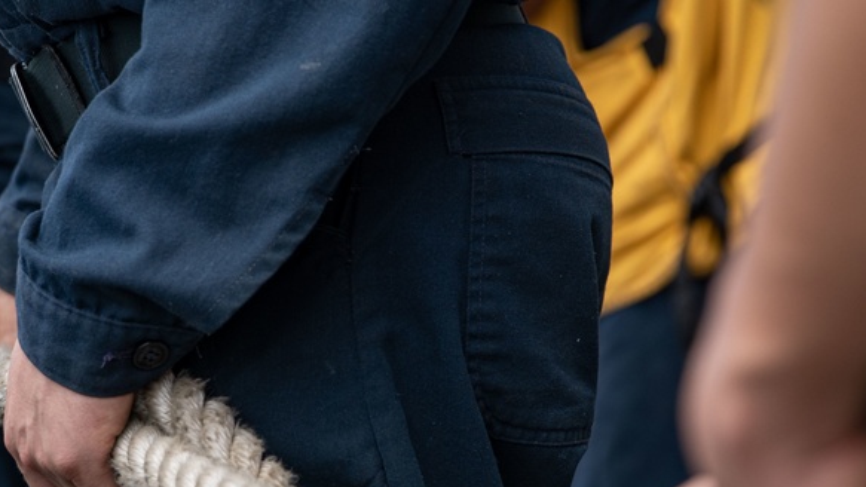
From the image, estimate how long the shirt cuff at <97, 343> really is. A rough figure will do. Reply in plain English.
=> Based on the photo, the length of the shirt cuff at <97, 343> is estimated at 0.1 m.
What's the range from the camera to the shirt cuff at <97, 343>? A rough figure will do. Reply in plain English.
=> Seen from the camera, the shirt cuff at <97, 343> lies at a depth of 1.7 m.
